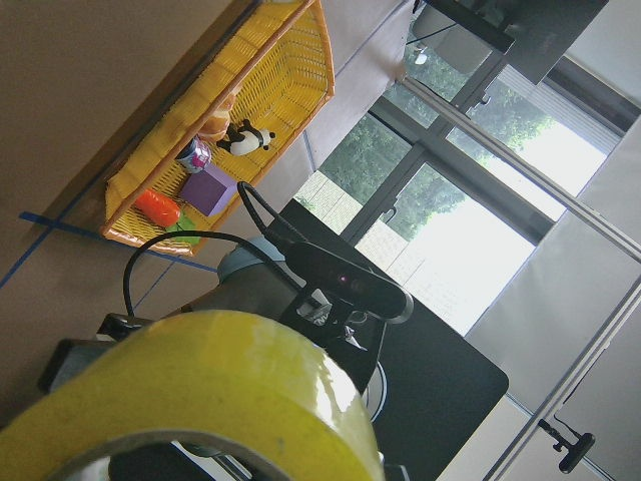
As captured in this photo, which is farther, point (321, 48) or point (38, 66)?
point (321, 48)

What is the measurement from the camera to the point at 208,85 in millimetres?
587

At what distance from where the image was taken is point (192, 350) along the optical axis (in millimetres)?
107

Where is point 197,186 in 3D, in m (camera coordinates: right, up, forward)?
(-0.195, 0.089, 0.738)

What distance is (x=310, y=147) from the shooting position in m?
1.21

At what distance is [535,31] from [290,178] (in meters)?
0.70

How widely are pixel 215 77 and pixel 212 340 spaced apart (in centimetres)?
53.9

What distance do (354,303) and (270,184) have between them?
0.86 metres

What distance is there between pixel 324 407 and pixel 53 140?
1.586ft

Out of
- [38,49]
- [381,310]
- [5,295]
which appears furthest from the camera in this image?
[5,295]

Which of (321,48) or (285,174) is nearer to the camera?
(321,48)

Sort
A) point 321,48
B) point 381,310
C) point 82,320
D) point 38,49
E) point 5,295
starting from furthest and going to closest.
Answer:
1. point 82,320
2. point 321,48
3. point 5,295
4. point 38,49
5. point 381,310

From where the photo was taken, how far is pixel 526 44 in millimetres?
1206

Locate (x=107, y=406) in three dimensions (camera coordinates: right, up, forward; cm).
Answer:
(-4.5, -3.4, 9.8)

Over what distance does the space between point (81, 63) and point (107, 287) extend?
0.46 m

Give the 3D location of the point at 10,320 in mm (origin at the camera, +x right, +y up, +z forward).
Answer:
(-422, -104, 630)

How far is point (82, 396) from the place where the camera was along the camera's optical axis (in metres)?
0.10

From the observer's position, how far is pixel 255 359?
0.362ft

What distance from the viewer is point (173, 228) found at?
0.73 m

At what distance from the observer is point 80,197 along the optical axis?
578 millimetres

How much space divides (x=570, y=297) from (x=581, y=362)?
4.205 feet

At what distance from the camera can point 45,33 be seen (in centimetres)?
39.0

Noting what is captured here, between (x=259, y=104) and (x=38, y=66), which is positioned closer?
(x=38, y=66)
